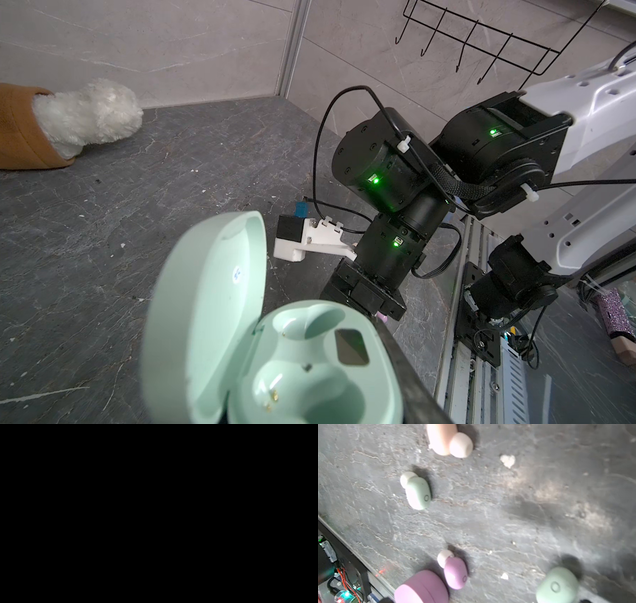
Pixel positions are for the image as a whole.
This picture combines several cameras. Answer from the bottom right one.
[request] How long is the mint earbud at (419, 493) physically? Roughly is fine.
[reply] It's 28 millimeters long.
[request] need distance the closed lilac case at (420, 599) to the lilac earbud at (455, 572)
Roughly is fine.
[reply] About 44 millimeters, straight-line.
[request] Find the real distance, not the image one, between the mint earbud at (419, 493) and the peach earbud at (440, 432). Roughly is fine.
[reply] About 50 millimeters.
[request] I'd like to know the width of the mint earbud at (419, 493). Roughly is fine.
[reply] Somewhere near 16 millimeters.
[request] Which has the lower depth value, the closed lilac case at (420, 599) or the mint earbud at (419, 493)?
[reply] Going with the mint earbud.
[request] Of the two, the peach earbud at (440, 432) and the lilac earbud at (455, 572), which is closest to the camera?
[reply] The peach earbud is closest.
